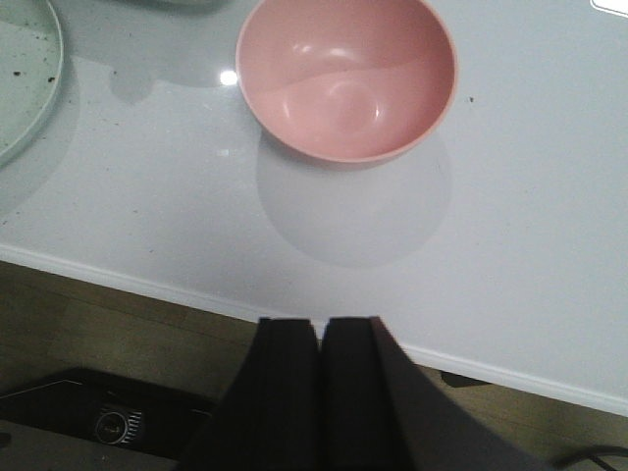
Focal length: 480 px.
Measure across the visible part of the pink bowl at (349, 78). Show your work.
True size ≈ 13.0 cm
Edge pixels: (239, 80), (454, 80)
Apparent size = 454 − 239 = 215 px
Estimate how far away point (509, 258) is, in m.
0.325
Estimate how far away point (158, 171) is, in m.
0.329
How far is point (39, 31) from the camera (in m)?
0.346
